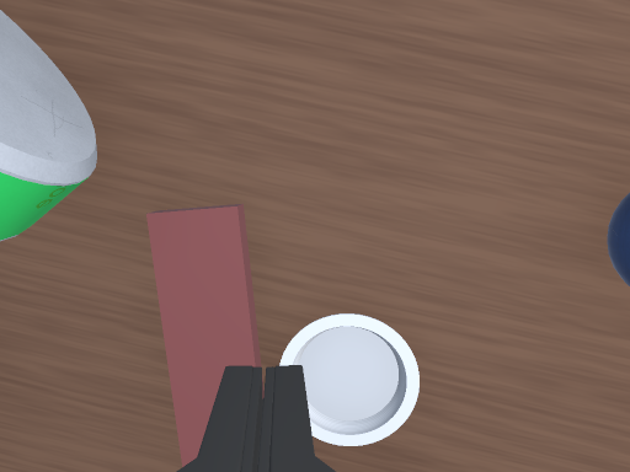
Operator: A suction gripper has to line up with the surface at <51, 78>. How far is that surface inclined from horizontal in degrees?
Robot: 90
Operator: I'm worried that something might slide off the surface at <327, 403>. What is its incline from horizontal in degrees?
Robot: 0
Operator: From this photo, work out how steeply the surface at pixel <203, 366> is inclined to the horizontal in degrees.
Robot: 0
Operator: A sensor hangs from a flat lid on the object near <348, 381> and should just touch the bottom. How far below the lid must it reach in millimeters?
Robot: 6
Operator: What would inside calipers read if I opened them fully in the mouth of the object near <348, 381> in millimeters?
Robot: 42
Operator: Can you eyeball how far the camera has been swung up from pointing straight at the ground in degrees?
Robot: 10
